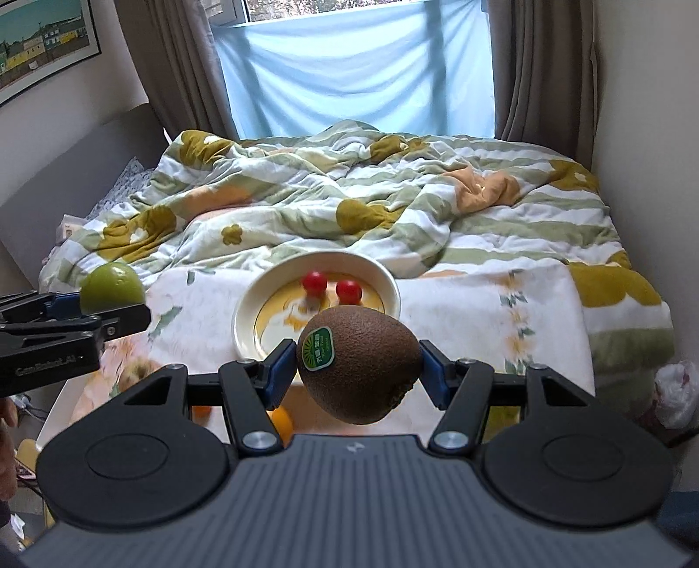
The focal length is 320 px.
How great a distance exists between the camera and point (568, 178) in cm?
85.5

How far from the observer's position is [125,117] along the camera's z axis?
1205 mm

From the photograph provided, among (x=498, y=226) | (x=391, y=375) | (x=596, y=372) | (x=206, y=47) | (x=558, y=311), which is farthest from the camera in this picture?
(x=206, y=47)

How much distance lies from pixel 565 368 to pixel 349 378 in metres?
0.29

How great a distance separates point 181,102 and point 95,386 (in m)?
1.47

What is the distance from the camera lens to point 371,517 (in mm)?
38

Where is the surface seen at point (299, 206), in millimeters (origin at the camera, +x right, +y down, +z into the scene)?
(-148, -171, 875)

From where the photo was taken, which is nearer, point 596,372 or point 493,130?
point 596,372

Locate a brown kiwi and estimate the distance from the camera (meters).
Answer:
[362,362], 0.111 meters

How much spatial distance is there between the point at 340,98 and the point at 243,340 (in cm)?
137.4

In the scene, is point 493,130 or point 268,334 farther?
point 493,130

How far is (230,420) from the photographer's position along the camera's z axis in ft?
0.21

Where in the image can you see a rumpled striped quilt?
(349, 196)

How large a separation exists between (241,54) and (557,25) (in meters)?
1.44

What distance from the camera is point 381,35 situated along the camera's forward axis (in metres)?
1.15

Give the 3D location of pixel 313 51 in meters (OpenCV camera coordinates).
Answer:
(-0.182, -1.004, 1.262)

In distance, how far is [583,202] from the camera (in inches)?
28.97

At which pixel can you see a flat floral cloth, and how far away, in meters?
(458, 314), 0.366 meters

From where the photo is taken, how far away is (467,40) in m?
1.09

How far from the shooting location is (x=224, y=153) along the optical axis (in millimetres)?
1044
